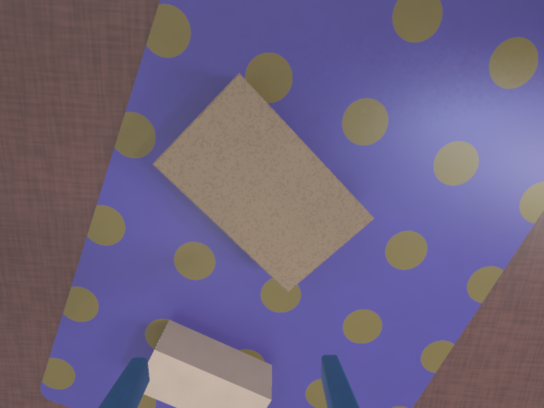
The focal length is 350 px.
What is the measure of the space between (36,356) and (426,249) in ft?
0.840

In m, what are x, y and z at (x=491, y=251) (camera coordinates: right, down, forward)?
(0.129, 0.028, 0.205)

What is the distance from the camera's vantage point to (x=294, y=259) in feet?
0.563

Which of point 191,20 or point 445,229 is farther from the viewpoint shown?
point 445,229

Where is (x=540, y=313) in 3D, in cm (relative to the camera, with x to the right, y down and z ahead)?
(16.7, 6.8, 21.7)

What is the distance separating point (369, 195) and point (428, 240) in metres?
0.046

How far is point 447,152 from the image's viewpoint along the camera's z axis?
19.0 centimetres

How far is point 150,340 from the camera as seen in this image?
0.222 metres

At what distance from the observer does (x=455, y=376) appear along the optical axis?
0.753ft

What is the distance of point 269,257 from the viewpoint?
0.171m

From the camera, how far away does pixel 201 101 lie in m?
0.183

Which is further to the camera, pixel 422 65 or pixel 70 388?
pixel 70 388

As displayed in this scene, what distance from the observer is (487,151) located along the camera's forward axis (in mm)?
189

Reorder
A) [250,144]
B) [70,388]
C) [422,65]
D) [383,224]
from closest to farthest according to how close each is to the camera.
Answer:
[250,144] → [422,65] → [383,224] → [70,388]

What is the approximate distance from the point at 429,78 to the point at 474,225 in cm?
8.7

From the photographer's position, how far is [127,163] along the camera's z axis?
7.56 inches

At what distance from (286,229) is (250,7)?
0.363ft

